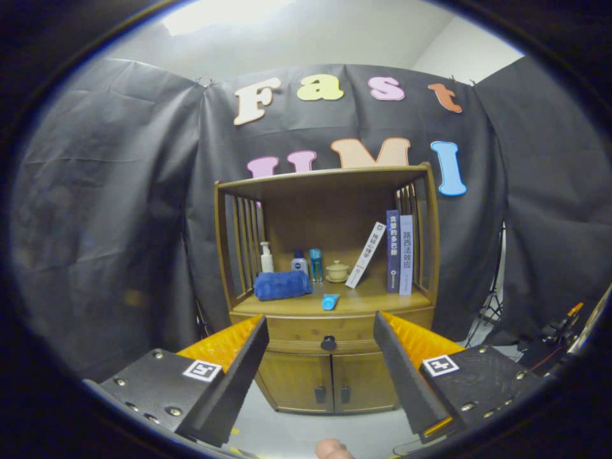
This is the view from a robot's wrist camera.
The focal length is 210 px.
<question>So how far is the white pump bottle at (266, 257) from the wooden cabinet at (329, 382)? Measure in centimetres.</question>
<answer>A straight line from the white pump bottle at (266, 257) to the wooden cabinet at (329, 382) would be 53.9 cm long.</answer>
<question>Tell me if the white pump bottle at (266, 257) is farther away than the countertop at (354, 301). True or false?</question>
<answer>true</answer>
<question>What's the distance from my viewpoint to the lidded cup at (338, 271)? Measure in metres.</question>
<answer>The depth of the lidded cup at (338, 271) is 0.703 m.</answer>
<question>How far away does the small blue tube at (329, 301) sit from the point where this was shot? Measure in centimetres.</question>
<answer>The small blue tube at (329, 301) sits 48.9 cm from the camera.</answer>
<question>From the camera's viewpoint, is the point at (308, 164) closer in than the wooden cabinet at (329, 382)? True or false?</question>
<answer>false</answer>
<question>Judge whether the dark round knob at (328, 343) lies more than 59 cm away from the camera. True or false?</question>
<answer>false</answer>
